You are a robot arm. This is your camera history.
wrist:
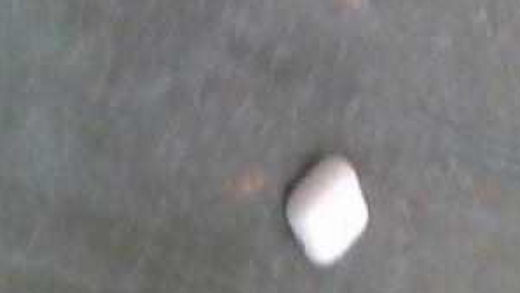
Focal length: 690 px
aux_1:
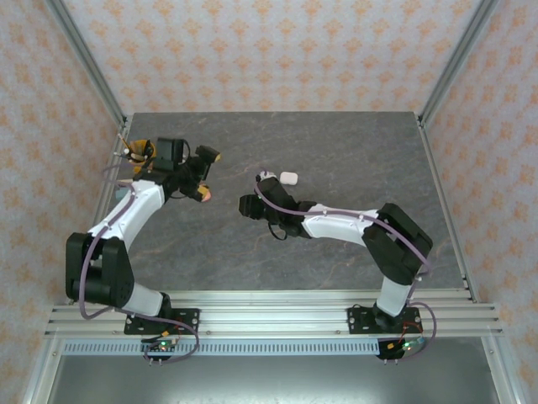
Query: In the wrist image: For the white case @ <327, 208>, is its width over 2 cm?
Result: Yes.
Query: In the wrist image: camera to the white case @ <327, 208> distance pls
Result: 34.9 cm.
